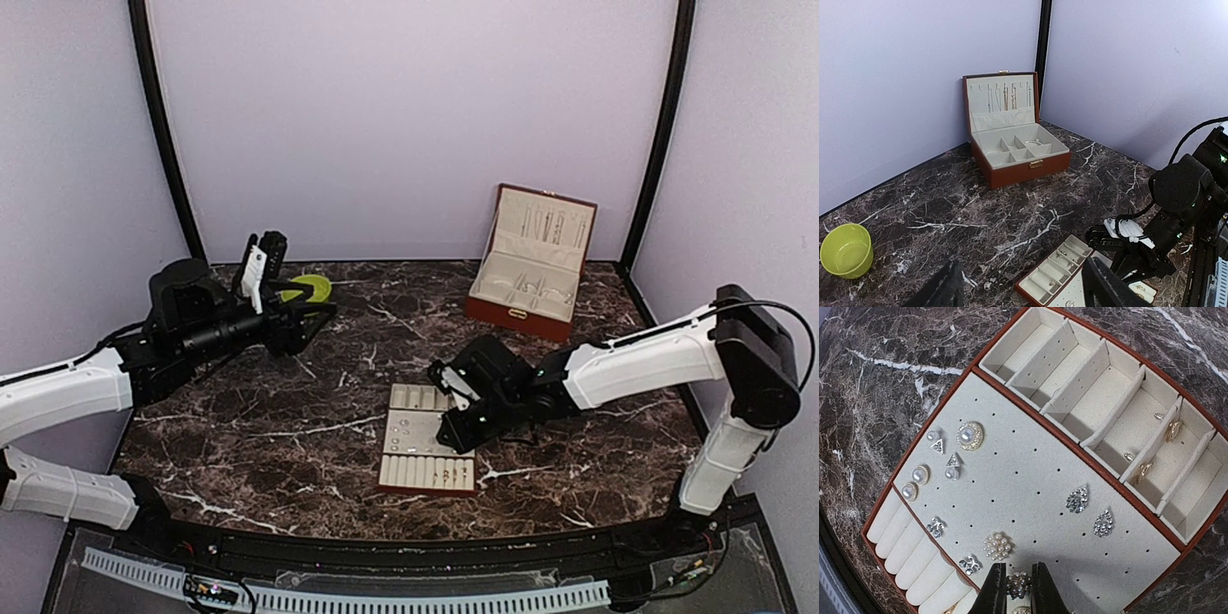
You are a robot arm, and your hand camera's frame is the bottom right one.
Operator: The beige slotted tray at 1030,467 — depth? Answer in m.
Robot: 0.103 m
Operator: Depth reading at the point at 977,423? Answer in m.
Robot: 0.113 m
Operator: Estimate the real-world distance between the point at 1013,569 and the point at 977,423. Answer in m.
Robot: 0.077 m
Operator: Which would the camera see as farther away: the point at 881,319 or the point at 1082,483?
Robot: the point at 881,319
Operator: More than 0.042 m between the camera and the point at 1073,560?
Robot: yes
Operator: How much distance separates the camera from the point at 876,513? Answer in m.
Robot: 0.134 m
